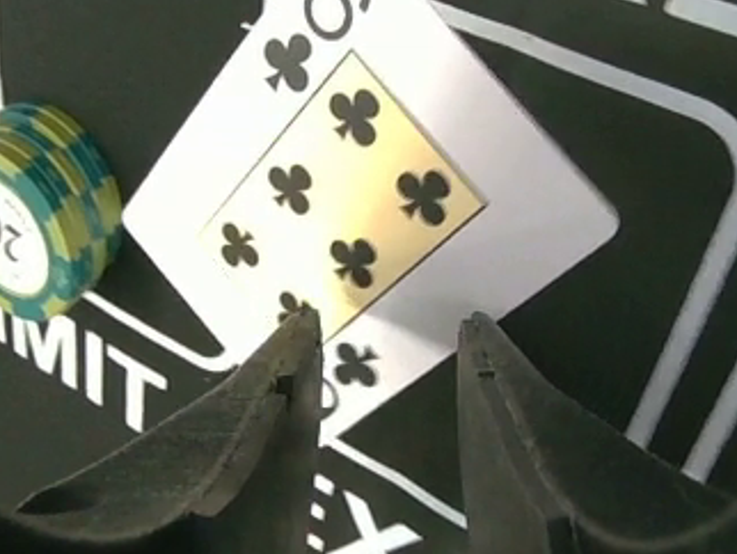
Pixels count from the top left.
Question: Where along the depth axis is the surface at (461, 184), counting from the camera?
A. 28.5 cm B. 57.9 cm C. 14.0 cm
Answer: C. 14.0 cm

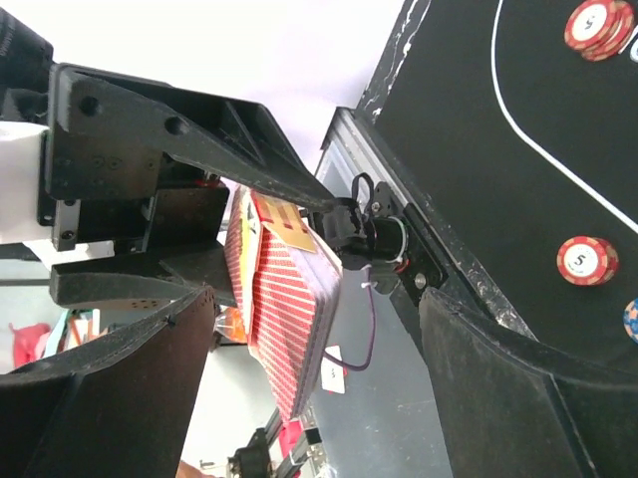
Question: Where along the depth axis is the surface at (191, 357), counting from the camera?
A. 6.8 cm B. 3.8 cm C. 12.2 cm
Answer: C. 12.2 cm

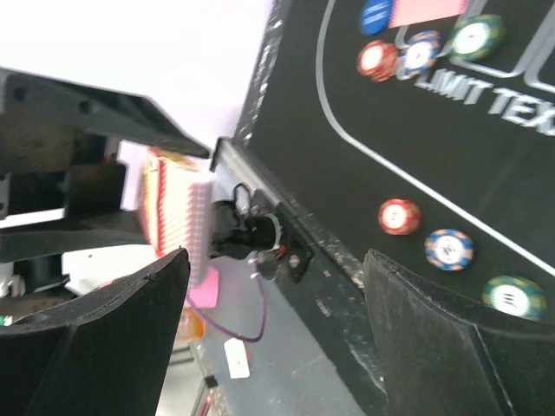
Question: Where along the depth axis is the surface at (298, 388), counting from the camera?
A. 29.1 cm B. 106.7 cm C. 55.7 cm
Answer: C. 55.7 cm

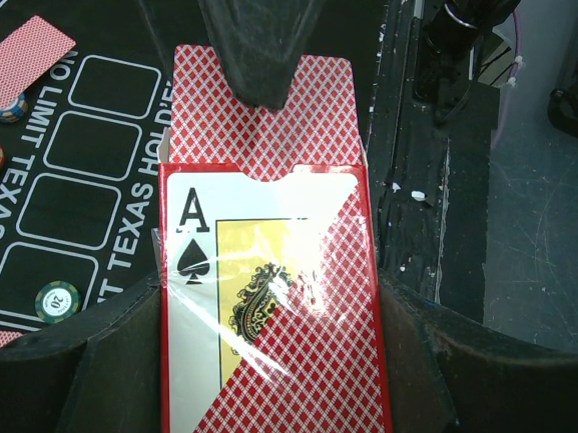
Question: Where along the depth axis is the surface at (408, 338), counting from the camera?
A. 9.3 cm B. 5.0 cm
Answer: A. 9.3 cm

